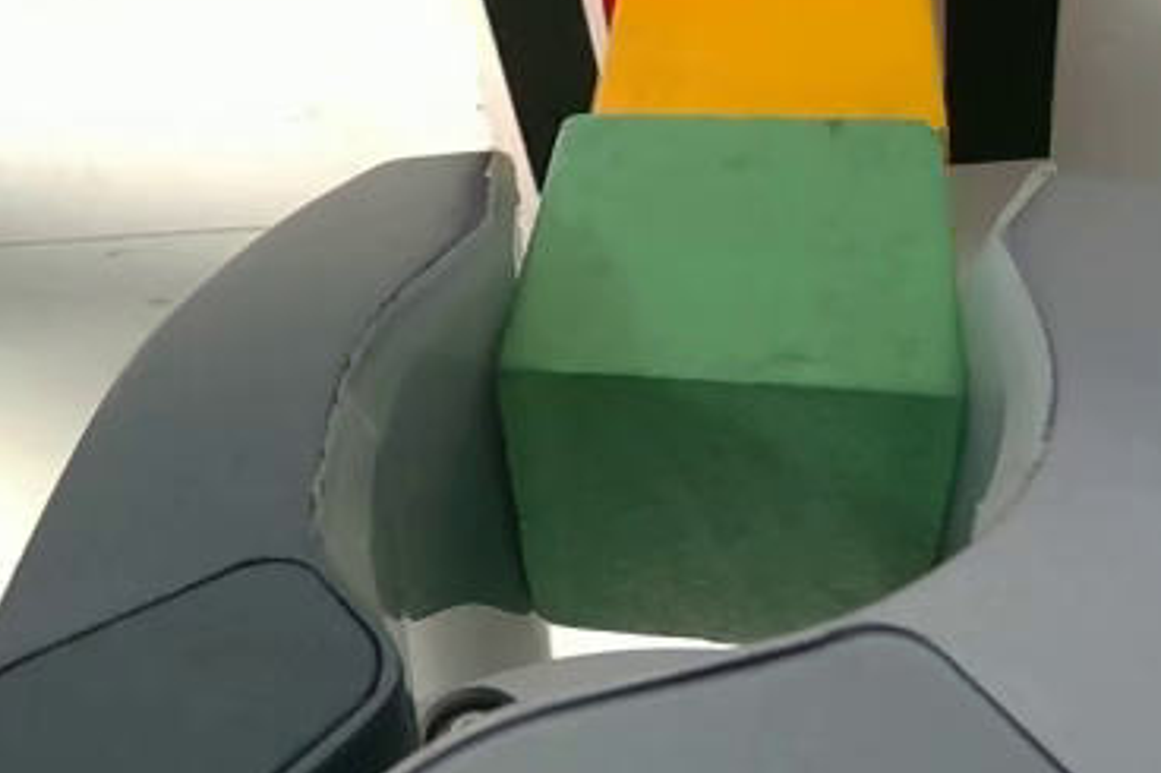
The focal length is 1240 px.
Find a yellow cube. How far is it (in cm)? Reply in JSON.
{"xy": [825, 33], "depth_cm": 14.9}
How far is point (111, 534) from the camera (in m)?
0.078
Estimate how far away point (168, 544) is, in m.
0.077
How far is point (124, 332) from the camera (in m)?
0.306
